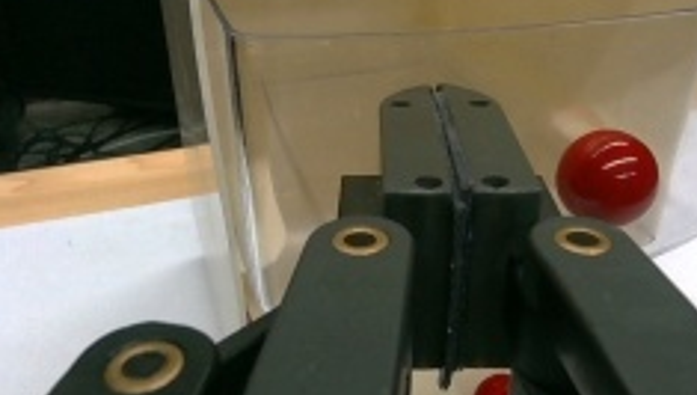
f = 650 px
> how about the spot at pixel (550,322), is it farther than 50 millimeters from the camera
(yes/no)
yes
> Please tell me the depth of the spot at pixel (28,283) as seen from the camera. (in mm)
303
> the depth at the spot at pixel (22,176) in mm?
428
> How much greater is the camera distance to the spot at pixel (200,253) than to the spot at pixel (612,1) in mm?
138
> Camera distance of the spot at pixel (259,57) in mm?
86
